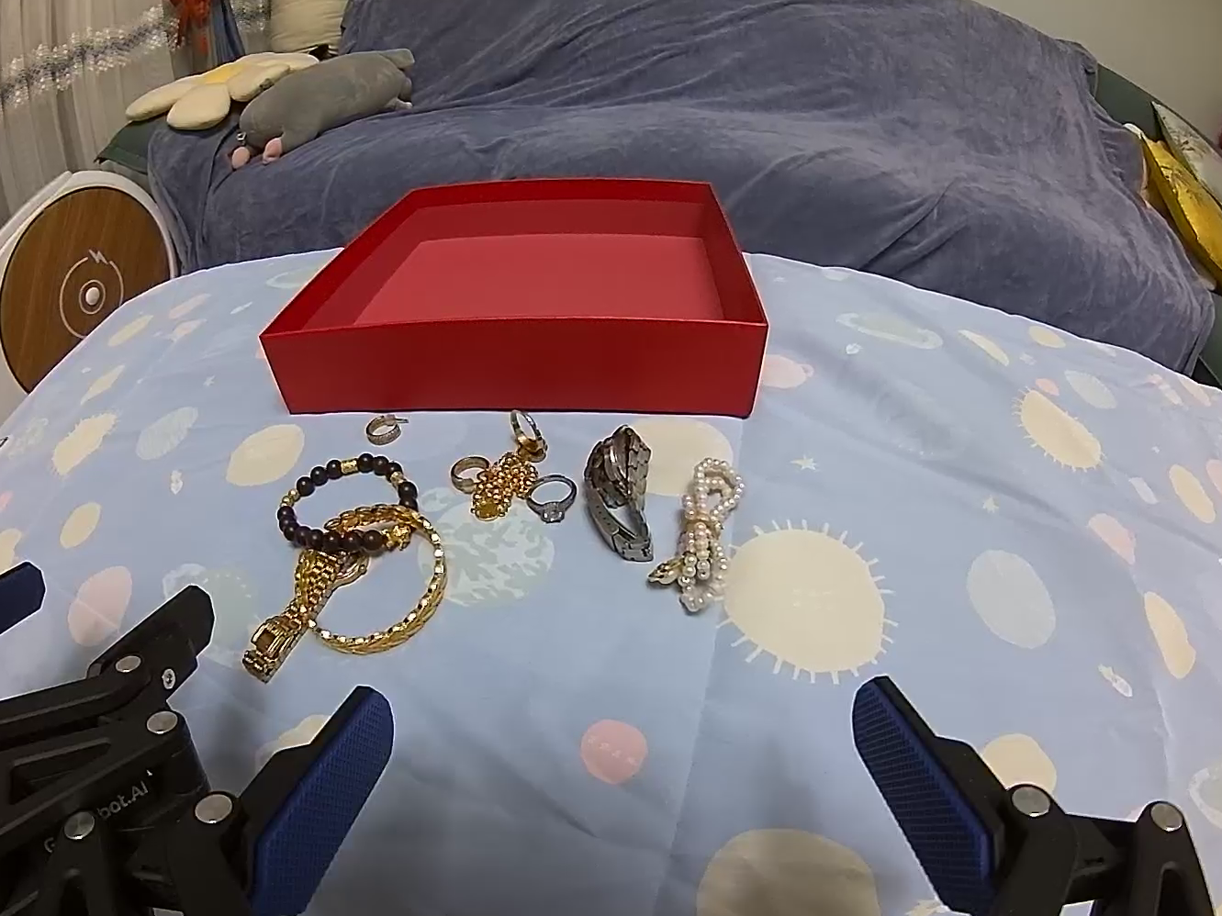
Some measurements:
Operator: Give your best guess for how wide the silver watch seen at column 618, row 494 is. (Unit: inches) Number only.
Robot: 0.9
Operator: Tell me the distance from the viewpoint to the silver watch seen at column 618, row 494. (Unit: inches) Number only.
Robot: 8.5
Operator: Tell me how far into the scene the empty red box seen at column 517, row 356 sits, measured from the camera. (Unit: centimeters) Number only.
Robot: 23.7
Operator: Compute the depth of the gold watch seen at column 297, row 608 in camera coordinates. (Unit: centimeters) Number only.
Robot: 18.3
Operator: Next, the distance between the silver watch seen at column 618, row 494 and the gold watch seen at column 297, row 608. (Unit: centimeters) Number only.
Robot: 13.0
